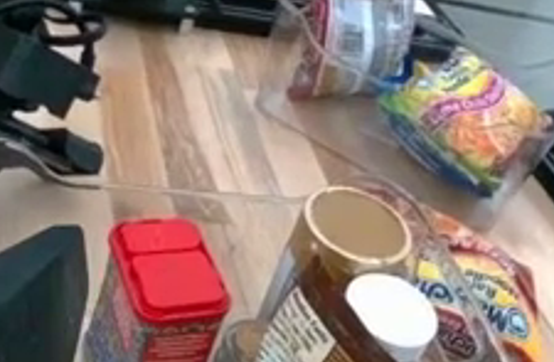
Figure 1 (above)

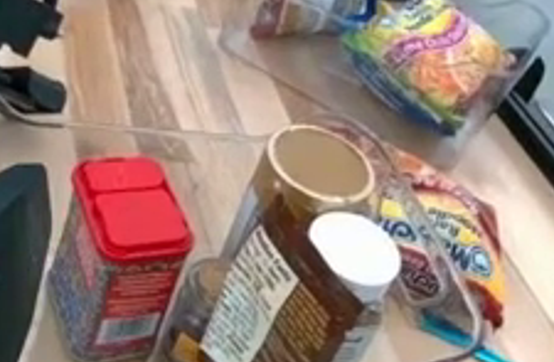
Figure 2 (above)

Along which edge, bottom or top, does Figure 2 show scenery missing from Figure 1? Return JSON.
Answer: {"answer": "bottom"}
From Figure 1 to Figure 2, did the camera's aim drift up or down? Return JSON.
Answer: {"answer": "down"}
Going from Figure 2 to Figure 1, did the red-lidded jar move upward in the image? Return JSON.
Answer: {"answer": "no"}
